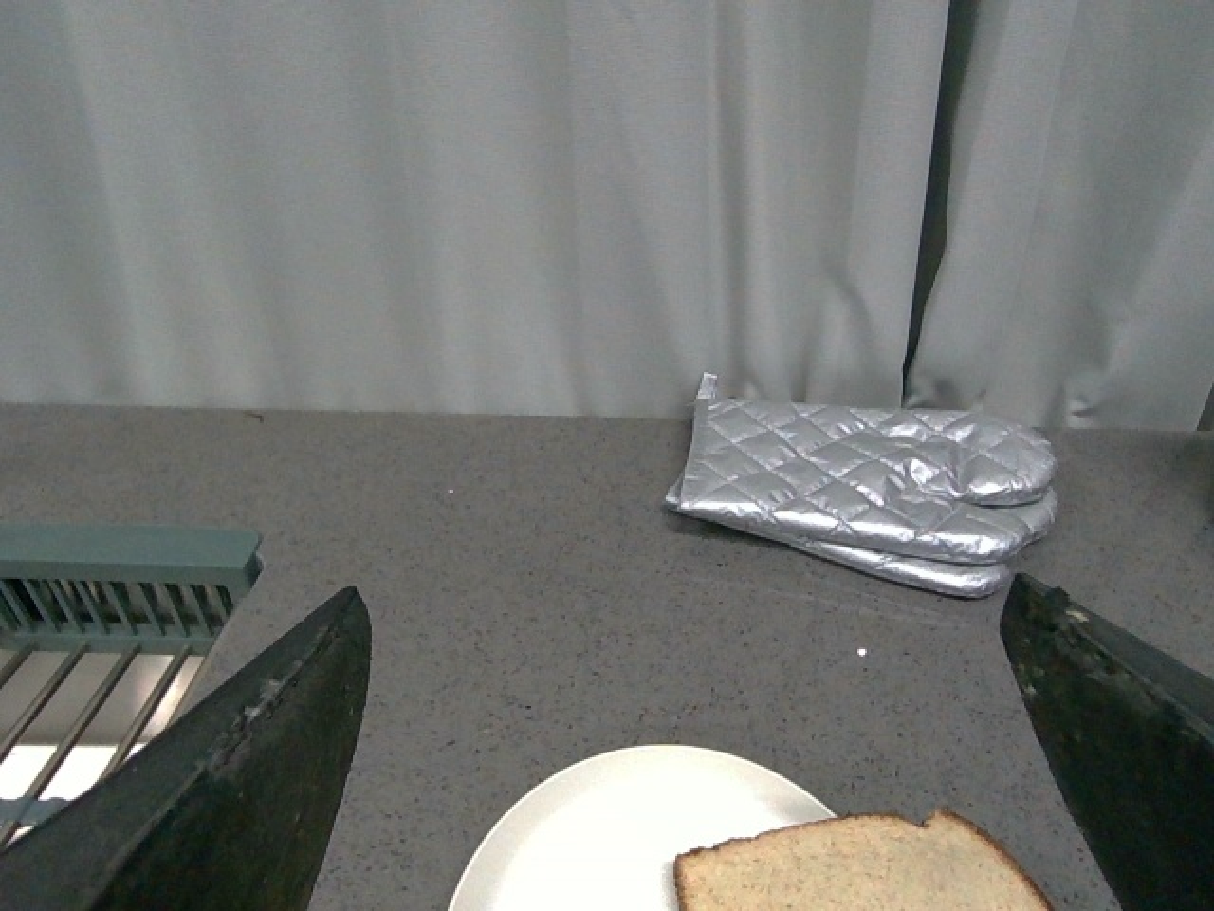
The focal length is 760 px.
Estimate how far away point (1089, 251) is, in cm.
58.1
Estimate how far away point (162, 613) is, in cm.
49.5
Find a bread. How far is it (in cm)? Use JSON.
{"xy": [854, 862], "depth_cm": 30.5}
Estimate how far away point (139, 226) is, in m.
0.56
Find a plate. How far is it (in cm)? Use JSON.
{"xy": [596, 836], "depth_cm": 34.1}
